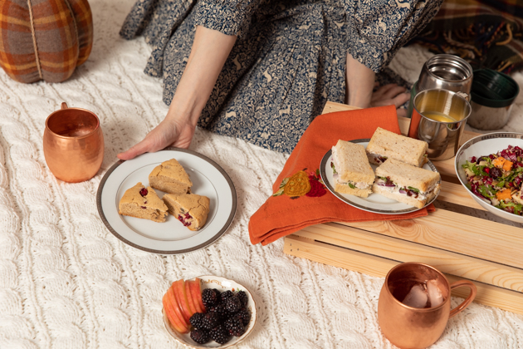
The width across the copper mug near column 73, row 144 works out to 0.099 m.
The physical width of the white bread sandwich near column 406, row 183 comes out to 0.055 m.
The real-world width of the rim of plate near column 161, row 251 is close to 0.221 m.
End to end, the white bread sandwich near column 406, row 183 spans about 0.094 m.
